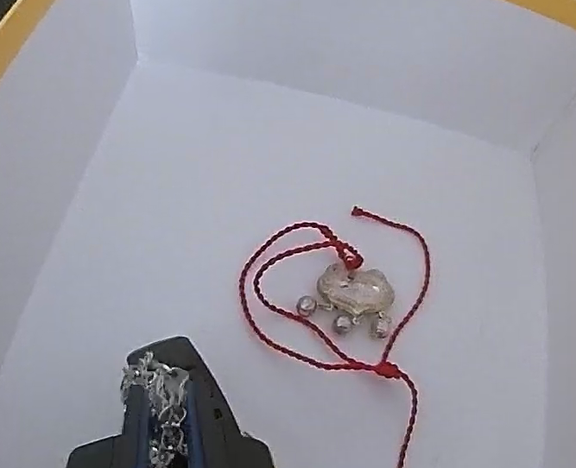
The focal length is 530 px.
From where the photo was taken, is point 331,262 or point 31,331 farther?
point 331,262

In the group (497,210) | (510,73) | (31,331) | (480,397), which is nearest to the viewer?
(31,331)

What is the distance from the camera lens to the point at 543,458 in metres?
0.204

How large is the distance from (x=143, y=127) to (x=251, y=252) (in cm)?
8.7

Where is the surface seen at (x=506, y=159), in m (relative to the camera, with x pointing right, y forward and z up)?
(0.128, 0.287, 0.043)

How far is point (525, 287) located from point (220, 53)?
0.197 metres

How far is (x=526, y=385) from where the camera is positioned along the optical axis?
22.3 cm

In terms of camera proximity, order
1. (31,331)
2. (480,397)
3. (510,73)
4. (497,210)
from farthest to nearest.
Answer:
(497,210) → (510,73) → (480,397) → (31,331)

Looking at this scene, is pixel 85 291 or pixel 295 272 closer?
pixel 85 291

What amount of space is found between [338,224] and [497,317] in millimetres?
89

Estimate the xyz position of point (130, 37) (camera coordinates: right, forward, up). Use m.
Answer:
(-0.079, 0.260, 0.106)

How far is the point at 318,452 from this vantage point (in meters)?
0.193

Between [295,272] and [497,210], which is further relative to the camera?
[497,210]

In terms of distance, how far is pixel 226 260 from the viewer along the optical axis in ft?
0.744

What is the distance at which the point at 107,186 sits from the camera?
0.235 meters

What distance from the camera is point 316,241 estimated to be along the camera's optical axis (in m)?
0.239

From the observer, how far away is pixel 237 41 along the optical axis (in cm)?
26.3

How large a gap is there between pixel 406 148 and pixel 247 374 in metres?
0.147

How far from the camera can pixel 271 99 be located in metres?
0.278

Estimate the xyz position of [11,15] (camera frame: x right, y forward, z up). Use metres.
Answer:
(-0.082, 0.140, 0.071)

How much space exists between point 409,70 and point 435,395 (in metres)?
0.157

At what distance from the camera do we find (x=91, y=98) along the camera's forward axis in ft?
0.738

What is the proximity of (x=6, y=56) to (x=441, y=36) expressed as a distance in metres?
0.193
